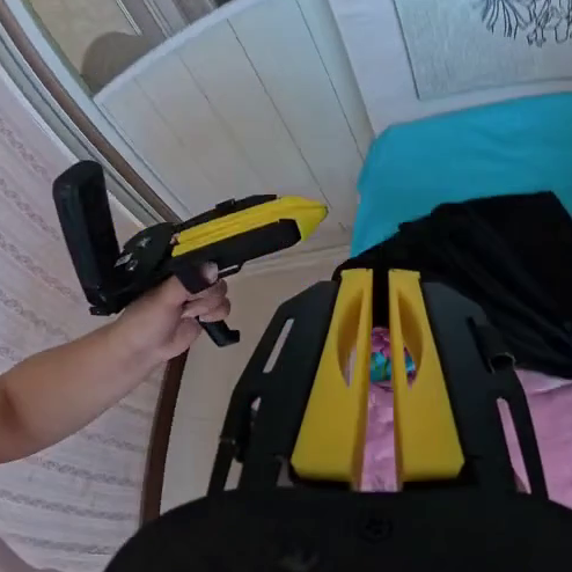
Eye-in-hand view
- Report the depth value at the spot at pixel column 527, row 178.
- about 33.4 cm
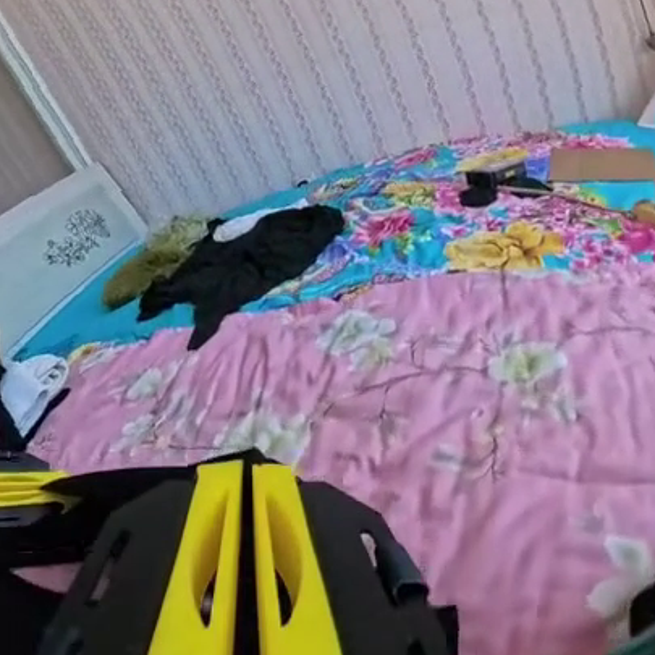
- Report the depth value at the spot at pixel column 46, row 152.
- about 177.1 cm
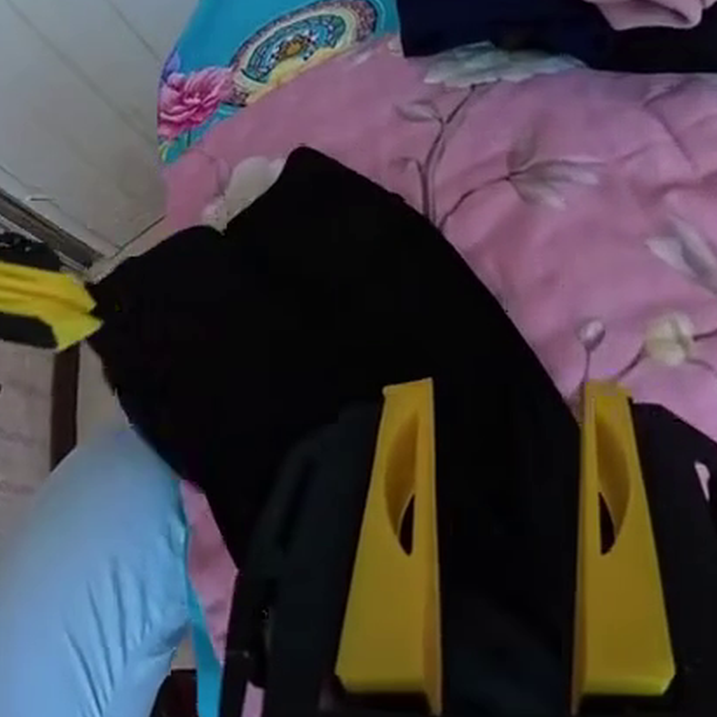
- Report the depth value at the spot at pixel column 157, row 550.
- about 37.4 cm
